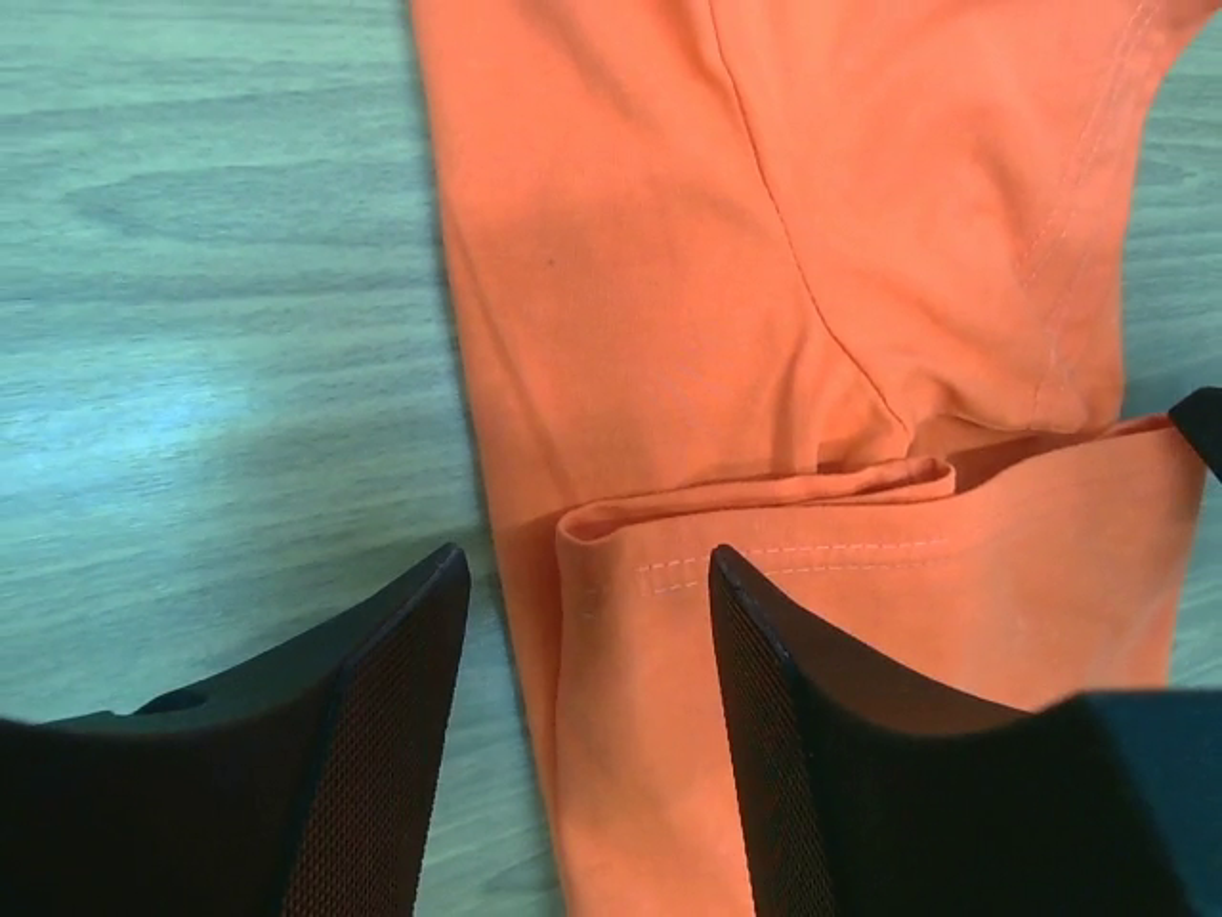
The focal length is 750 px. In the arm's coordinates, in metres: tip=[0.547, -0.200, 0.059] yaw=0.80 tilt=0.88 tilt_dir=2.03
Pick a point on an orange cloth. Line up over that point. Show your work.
Orange cloth: at (783, 253)
Spot straight below the gripper: (559, 549)
Offset right in the picture ~ 0.056 m
Offset up in the picture ~ 0.068 m
Picture right, in the arm's axes = (cos(yaw), sin(yaw)) = (cos(0.80), sin(0.80)) = (0.697, 0.717)
Picture up, in the arm's axes = (-sin(yaw), cos(yaw)) = (-0.717, 0.697)
Move = offset right * picture right + offset up * picture up = 0.056 * (0.697, 0.717) + 0.068 * (-0.717, 0.697) = (-0.010, 0.088) m
Target = tip + move = (0.547, -0.200) + (-0.010, 0.088) = (0.537, -0.112) m
Length of the move = sqrt((-0.010)**2 + 0.088**2) = 0.089 m
Lined up to begin with (within 0.02 m)? 0.089 >= 0.02, so no
